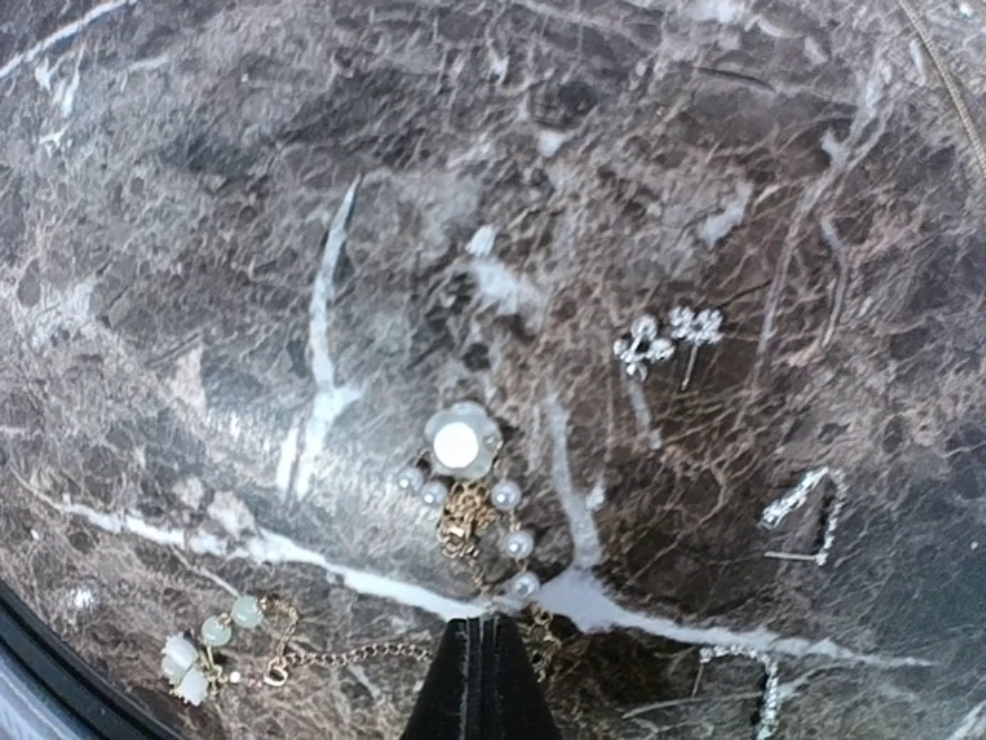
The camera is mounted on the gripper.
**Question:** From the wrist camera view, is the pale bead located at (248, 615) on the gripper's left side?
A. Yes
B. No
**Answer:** A

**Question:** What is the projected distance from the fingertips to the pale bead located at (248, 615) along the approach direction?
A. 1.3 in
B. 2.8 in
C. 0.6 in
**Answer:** C

